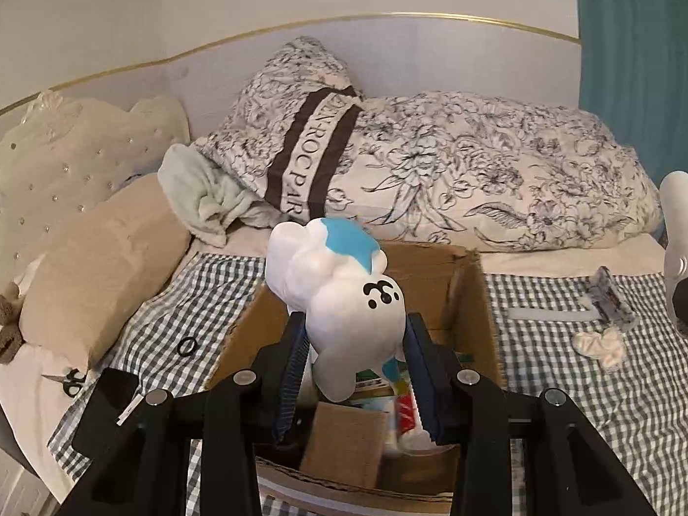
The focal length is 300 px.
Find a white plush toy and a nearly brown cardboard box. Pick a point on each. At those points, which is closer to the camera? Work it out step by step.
White plush toy: pixel (326, 268), depth ~ 10.5 cm
Nearly brown cardboard box: pixel (440, 279), depth ~ 36.9 cm
Compare the depths: 10.5 < 36.9
Answer: white plush toy
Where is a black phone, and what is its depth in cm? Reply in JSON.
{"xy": [114, 392], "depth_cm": 30.9}
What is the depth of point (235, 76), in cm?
125.6
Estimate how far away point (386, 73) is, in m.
1.116
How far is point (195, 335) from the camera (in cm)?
43.0
